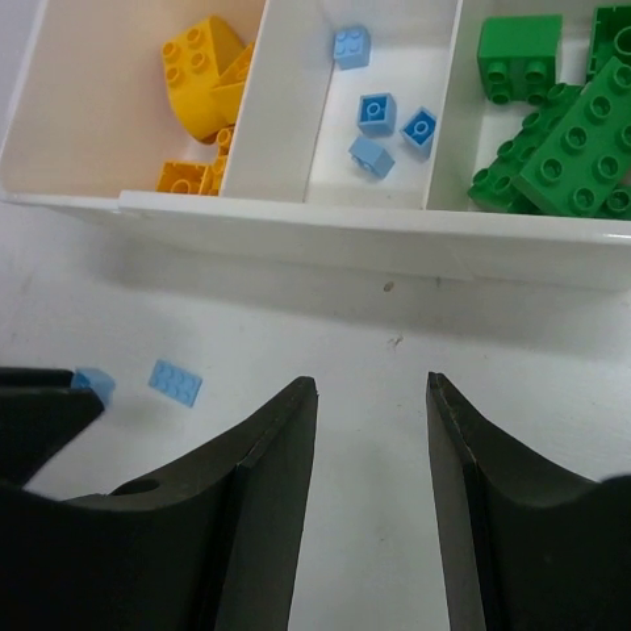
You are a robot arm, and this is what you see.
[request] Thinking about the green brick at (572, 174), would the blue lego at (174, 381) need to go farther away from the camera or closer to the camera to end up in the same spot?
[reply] closer
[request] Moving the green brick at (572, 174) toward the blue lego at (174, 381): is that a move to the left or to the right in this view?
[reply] left
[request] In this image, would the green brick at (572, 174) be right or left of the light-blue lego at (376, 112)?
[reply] right
